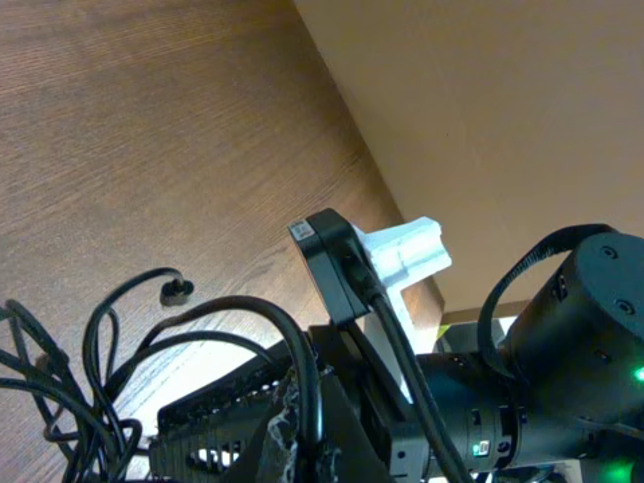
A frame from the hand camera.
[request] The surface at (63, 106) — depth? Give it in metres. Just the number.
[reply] 0.383
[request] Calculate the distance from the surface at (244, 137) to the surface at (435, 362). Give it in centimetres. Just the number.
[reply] 44.5
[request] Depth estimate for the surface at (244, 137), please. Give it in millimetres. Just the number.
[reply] 571
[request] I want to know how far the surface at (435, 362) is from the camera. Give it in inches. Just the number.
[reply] 7.9
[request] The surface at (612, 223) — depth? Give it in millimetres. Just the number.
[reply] 736
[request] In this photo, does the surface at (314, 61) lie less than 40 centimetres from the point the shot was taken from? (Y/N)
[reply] N
